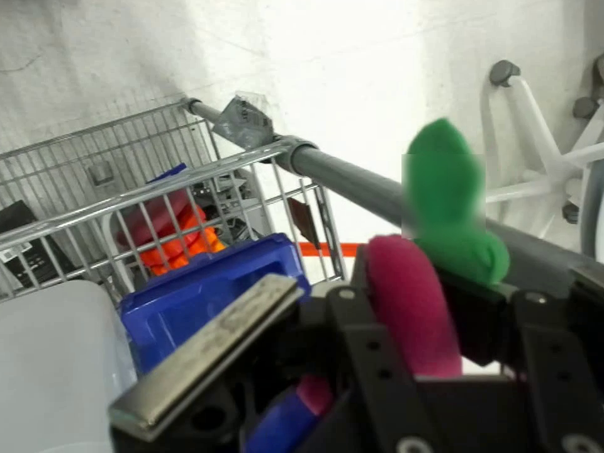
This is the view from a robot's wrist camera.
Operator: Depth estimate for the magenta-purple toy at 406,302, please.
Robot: 0.123 m.
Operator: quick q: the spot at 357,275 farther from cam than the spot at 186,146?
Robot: Nope.
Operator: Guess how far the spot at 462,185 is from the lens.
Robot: 0.168 m.
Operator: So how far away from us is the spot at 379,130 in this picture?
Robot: 1.269 m.
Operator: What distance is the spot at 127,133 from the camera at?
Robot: 1.051 m.
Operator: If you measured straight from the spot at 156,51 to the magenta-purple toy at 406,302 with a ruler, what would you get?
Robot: 1.058 m.
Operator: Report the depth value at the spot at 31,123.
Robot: 0.994 m.
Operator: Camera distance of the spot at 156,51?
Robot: 1.034 m.
